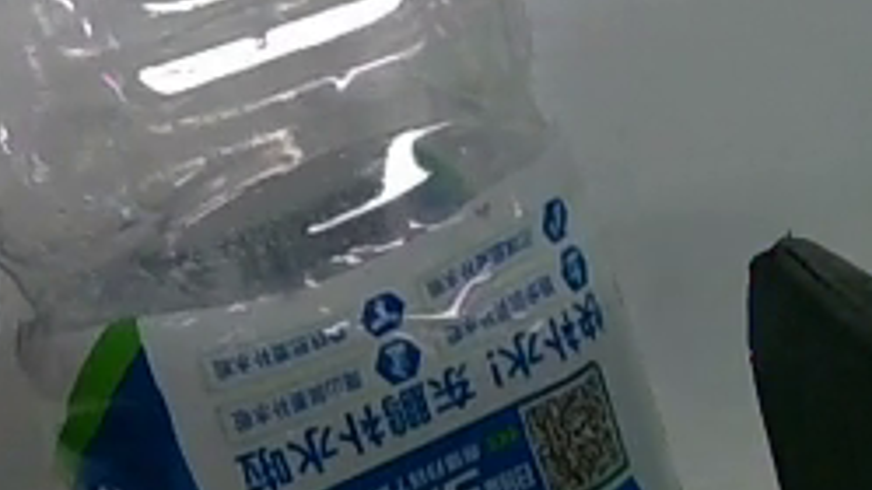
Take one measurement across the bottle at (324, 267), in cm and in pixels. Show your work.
Physical size ≈ 5.7 cm
Endpoints: (30, 366), (574, 185)
Size in the image = sqrt((574 - 30)^2 + (366 - 185)^2) = 573 px
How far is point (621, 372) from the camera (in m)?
0.143
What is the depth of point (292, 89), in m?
0.178
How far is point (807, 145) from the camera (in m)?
0.224
